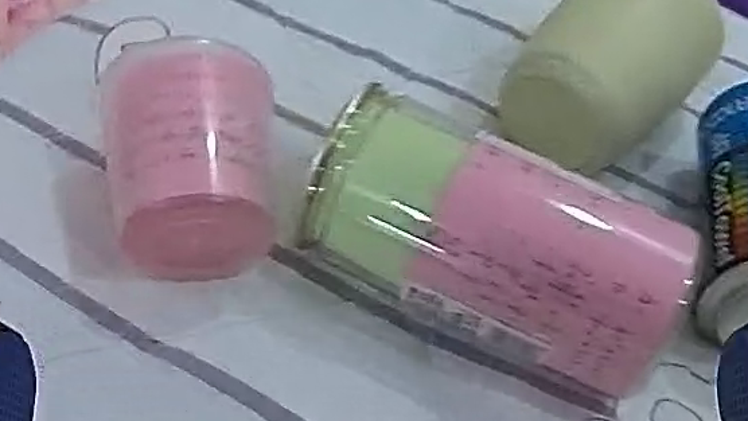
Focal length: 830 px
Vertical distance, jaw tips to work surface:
13.8 centimetres
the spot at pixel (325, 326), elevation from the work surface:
0.0 centimetres
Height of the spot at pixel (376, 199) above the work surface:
4.8 centimetres
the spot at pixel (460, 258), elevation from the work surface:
4.4 centimetres
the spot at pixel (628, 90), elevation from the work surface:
4.8 centimetres
